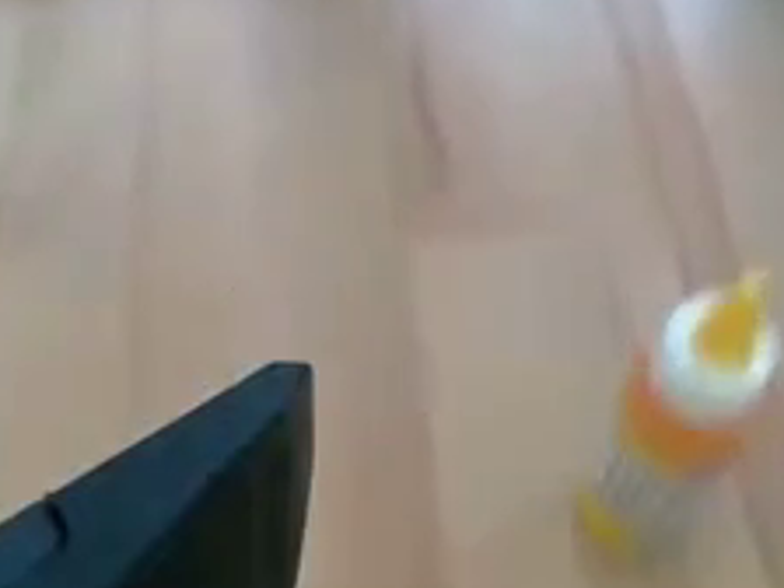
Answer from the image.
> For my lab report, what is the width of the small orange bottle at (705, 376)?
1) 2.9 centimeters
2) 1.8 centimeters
1
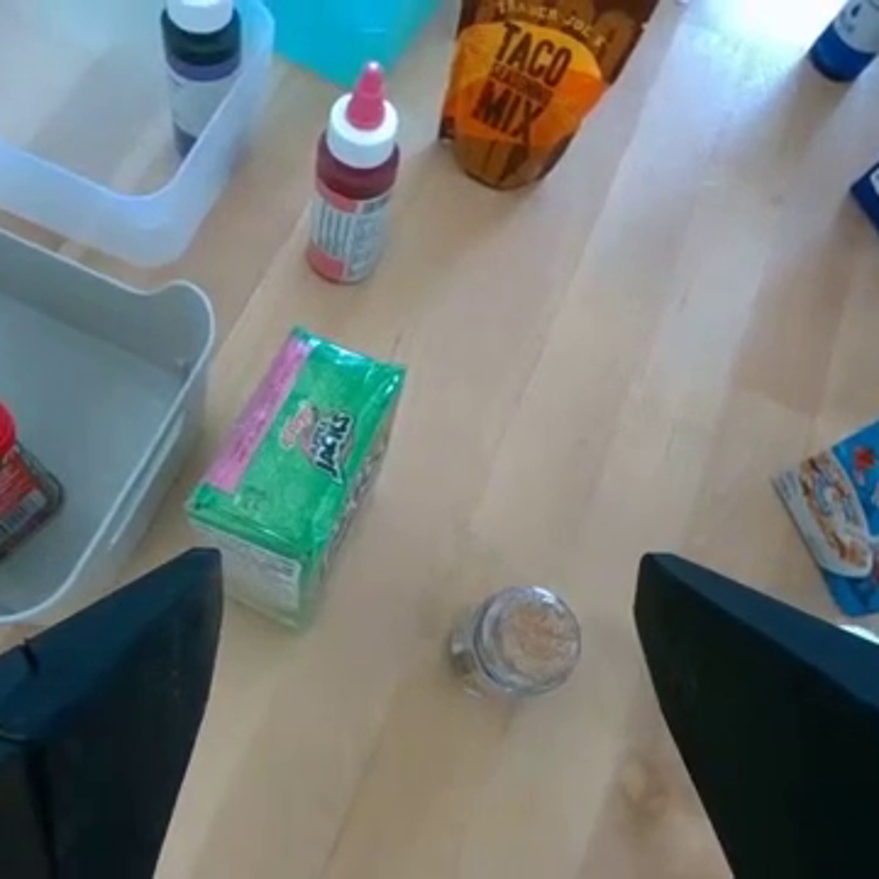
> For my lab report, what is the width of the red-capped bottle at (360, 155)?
3.2 centimeters.
